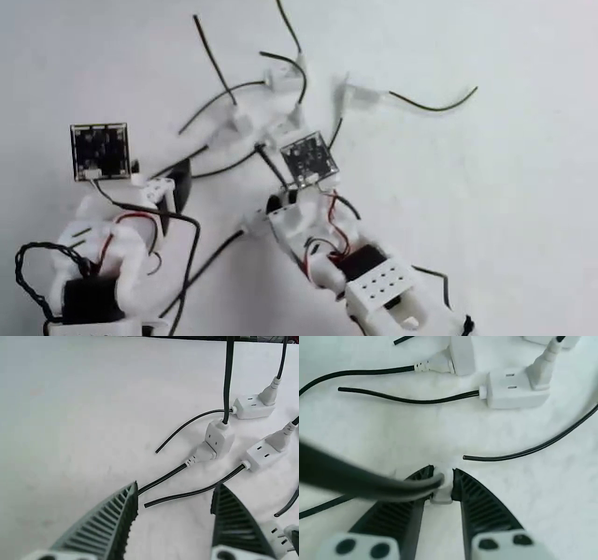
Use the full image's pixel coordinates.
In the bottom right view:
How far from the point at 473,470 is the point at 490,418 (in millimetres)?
49

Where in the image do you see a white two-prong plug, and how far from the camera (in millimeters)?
(441, 494), 124 millimeters

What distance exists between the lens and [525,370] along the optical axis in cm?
17.7

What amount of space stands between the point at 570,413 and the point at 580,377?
40 millimetres

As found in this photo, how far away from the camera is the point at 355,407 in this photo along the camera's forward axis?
8.12 inches

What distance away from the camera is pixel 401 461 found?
182 mm

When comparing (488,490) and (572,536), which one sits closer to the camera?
(488,490)

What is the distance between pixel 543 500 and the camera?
16.0 cm

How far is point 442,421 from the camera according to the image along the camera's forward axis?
19.2 cm

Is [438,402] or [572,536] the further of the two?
[438,402]

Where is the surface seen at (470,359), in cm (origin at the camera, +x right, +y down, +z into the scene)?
(2.1, -7.4, 18.3)

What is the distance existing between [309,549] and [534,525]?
0.559 feet

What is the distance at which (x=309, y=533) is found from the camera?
0.17 metres

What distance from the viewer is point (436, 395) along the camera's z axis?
0.658ft

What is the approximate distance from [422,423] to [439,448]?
0.095ft

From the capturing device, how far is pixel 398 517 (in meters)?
0.09

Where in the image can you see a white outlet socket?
(512, 390)

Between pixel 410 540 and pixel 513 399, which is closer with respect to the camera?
pixel 410 540

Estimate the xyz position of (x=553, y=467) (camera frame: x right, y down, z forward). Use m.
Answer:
(0.085, 0.018, 0.168)
